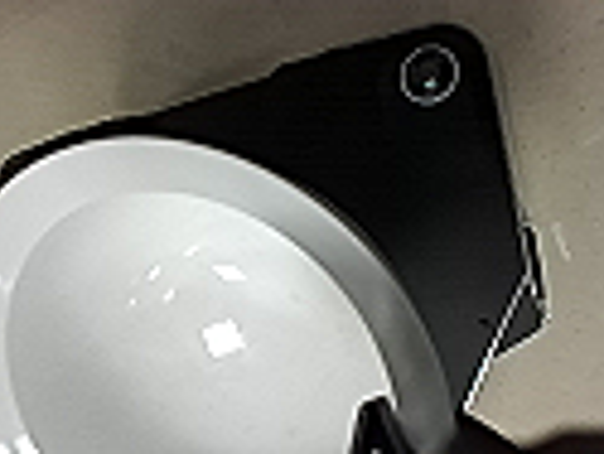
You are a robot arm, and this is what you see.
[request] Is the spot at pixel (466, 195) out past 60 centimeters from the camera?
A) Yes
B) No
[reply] B)
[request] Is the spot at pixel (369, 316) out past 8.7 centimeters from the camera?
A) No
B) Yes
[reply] B)
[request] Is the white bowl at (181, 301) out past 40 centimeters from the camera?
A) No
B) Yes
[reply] A)
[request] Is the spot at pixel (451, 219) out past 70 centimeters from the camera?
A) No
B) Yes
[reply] A)
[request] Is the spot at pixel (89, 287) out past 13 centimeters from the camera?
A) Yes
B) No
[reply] A)
